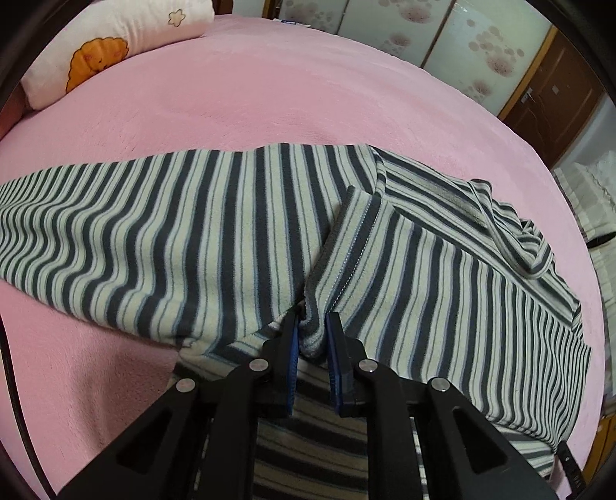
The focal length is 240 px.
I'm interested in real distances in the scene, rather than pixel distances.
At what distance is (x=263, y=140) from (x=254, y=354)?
0.161 meters

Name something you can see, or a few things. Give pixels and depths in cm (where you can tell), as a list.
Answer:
- pillow [116, 42]
- striped shirt [443, 269]: 13.8 cm
- pink bed [270, 96]: 22.2 cm

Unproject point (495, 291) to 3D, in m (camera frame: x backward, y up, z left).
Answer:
(-0.141, -0.024, -0.148)

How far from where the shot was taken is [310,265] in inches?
4.83

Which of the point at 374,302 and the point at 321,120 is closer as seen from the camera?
the point at 374,302

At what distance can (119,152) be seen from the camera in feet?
0.469

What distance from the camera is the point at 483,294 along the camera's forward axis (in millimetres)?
138

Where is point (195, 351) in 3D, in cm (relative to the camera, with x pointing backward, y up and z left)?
(-9.4, -4.1, 5.1)

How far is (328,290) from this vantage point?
112 millimetres

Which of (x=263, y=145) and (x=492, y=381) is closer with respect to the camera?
(x=492, y=381)

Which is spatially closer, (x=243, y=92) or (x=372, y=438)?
(x=372, y=438)

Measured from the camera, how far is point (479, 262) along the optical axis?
0.150 metres

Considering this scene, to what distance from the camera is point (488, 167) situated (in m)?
0.281

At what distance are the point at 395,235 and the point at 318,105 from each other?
0.191 metres

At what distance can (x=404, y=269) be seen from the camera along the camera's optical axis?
5.12 inches

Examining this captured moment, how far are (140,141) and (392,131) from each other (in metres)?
0.265

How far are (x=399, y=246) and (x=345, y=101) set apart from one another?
229mm

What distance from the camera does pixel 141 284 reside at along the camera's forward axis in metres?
0.101
